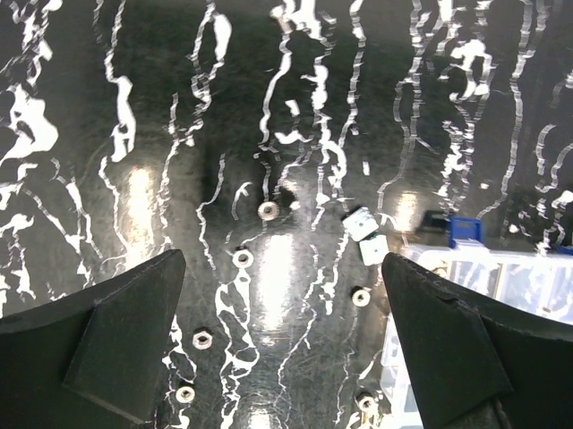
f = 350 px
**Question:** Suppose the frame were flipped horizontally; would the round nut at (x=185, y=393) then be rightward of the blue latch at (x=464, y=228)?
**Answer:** Yes

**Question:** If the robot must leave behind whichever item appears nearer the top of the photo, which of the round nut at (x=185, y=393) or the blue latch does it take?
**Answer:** The round nut

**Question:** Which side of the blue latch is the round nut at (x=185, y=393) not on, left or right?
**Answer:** Right

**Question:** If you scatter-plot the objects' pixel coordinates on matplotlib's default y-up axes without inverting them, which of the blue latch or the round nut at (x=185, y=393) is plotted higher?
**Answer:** The round nut

